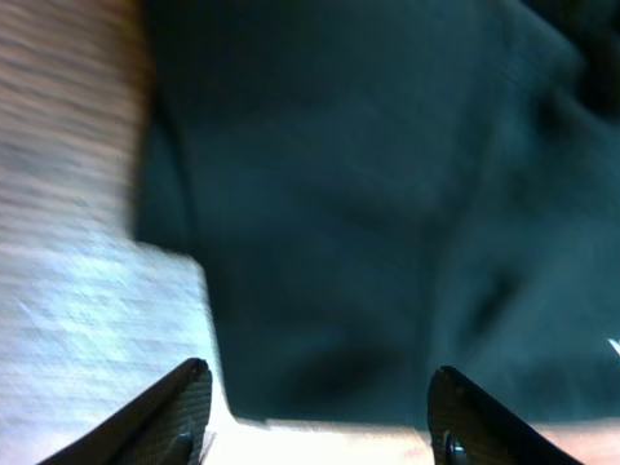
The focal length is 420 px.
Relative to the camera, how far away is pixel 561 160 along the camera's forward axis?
0.127m

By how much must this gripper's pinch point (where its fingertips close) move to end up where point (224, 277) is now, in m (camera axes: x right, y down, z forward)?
(-0.027, -0.021, 0.026)

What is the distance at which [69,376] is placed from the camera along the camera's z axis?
0.406 ft

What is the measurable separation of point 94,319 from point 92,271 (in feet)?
0.050

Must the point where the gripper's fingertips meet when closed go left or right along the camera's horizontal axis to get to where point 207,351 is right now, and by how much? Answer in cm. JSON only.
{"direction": "left", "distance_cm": 3.4}

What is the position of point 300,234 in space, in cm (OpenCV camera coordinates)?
(-0.3, 0.1, 12.1)

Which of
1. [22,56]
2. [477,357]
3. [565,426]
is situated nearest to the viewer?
[22,56]

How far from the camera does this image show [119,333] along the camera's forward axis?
122 mm

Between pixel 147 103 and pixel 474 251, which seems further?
pixel 474 251

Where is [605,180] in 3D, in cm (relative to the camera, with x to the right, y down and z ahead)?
(9.8, -1.7, 13.4)

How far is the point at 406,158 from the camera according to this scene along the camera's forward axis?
0.382 ft

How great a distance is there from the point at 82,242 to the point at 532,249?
0.138 metres

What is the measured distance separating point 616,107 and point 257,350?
0.134m

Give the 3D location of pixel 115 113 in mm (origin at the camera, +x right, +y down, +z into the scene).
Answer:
(-44, -27, 97)

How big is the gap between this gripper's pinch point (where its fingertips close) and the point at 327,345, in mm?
46

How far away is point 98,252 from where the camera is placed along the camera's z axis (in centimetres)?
11.0

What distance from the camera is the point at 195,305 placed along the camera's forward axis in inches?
4.87

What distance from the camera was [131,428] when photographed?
2.48 inches

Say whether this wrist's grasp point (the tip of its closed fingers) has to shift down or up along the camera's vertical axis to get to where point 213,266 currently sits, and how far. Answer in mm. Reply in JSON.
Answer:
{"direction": "up", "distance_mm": 24}

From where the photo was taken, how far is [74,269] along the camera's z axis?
110mm

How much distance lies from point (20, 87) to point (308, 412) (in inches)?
5.10

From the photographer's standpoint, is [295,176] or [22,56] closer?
[22,56]

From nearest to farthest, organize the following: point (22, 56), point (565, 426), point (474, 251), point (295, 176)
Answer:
point (22, 56) → point (295, 176) → point (474, 251) → point (565, 426)

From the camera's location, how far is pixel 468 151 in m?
0.119

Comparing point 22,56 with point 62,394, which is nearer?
point 22,56

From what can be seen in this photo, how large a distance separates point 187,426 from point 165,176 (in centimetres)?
5.8

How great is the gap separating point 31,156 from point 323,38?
73mm
